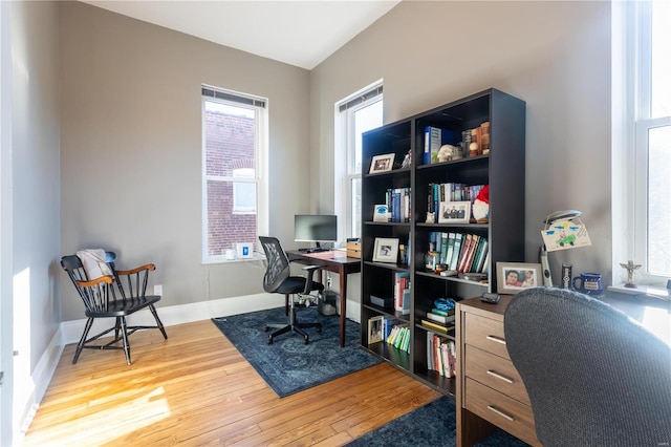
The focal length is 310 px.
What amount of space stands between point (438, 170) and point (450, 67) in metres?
0.84

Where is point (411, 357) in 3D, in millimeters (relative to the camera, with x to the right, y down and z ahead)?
(544, 957, 2225)

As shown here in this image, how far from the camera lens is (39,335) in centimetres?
211

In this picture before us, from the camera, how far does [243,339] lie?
2930mm

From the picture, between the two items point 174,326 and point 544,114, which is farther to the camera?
point 174,326

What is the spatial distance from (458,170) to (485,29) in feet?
3.24

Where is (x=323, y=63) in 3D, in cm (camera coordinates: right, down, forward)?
(-15, -204, 397)

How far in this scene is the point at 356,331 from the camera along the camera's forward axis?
3.13 metres

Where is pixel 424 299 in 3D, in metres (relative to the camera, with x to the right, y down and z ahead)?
(0.65, 0.56, 2.27)

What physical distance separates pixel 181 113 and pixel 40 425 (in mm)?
2837

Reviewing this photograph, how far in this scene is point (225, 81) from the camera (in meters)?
3.63

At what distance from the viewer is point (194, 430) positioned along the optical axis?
5.57 ft

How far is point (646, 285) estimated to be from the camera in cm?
162

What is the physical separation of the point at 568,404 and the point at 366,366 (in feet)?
5.87

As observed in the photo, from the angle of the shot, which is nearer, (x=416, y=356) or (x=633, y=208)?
(x=633, y=208)

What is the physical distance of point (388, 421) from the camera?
1.77 metres

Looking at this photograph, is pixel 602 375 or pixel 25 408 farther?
pixel 25 408

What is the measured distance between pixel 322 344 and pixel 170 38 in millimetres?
3505

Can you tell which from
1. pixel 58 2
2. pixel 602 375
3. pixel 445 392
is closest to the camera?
pixel 602 375

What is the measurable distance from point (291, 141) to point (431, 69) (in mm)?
2050

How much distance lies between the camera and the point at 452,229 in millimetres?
2334

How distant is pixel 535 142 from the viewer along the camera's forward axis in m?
1.93

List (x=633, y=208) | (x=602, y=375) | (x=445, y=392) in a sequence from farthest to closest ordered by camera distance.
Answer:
1. (x=445, y=392)
2. (x=633, y=208)
3. (x=602, y=375)
